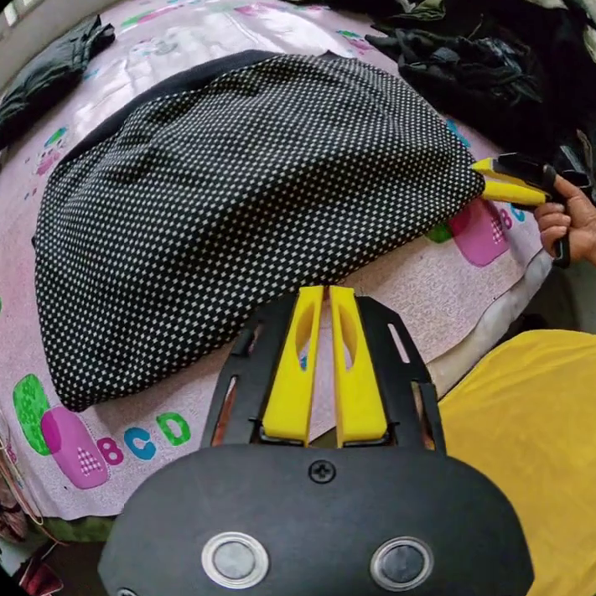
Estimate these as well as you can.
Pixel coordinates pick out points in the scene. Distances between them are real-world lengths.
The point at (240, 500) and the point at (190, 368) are 13.9 cm apart.
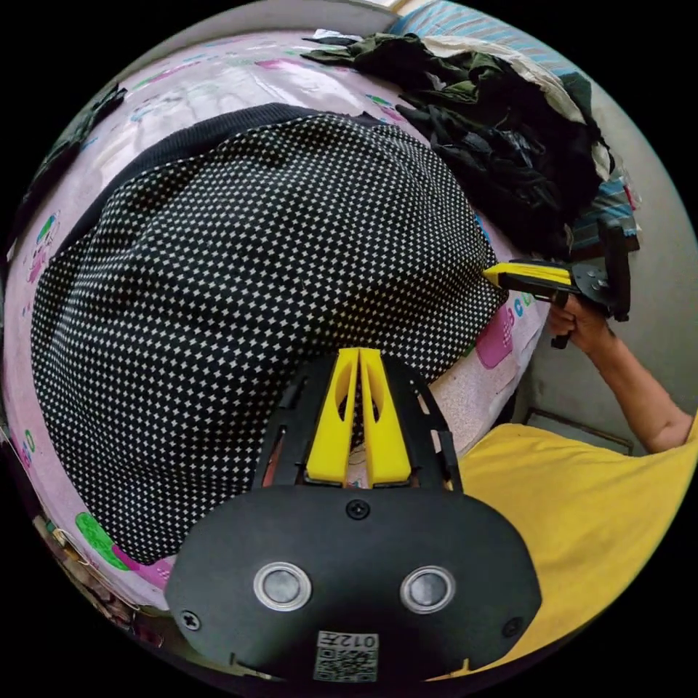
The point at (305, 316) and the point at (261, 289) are 3.5 cm apart.
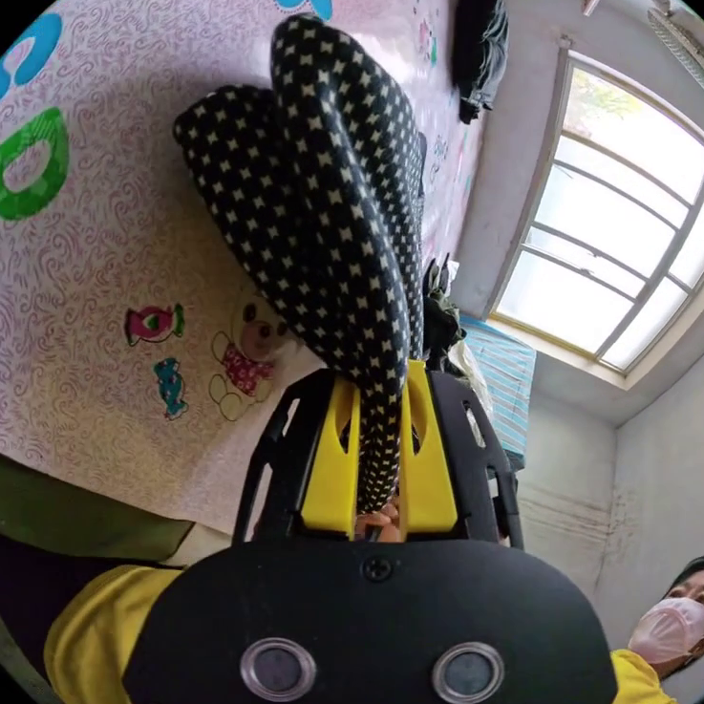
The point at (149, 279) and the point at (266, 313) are 11.6 cm apart.
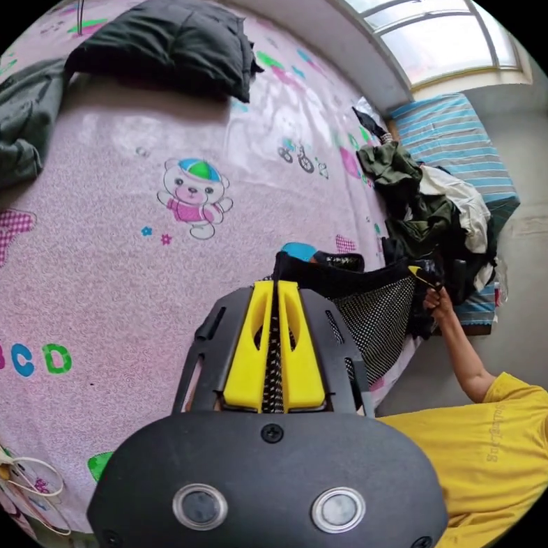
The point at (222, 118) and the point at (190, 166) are 17.3 cm apart.
